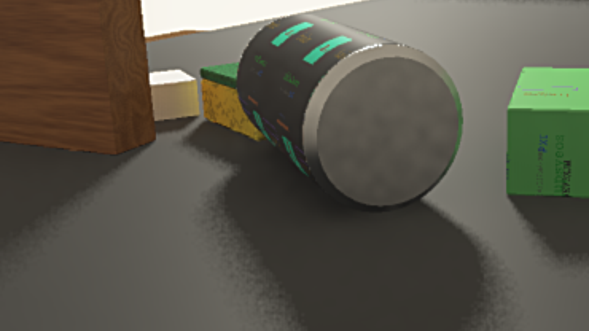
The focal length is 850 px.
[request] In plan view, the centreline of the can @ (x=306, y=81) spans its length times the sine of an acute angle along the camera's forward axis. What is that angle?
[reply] 74°.
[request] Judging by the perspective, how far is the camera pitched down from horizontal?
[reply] 17°.
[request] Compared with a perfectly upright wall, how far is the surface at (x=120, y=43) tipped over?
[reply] 0°.
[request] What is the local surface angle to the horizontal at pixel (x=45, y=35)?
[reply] 90°.
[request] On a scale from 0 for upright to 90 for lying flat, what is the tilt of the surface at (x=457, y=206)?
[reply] 90°.
